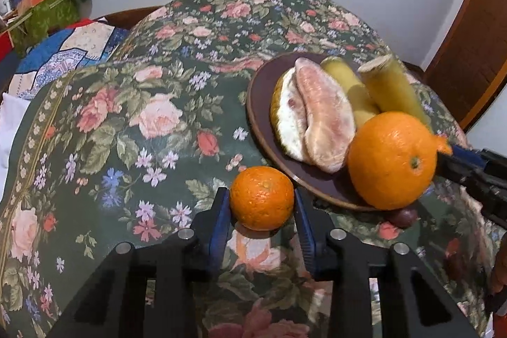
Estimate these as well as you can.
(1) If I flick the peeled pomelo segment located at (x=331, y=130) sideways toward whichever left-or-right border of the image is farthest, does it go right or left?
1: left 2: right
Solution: 1
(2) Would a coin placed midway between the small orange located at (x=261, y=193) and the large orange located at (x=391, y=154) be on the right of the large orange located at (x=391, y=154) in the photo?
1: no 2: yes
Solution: 1
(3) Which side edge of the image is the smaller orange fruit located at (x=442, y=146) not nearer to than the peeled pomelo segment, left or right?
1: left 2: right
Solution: 1
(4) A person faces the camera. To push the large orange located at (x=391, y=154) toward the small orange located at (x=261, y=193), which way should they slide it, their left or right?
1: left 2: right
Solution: 2
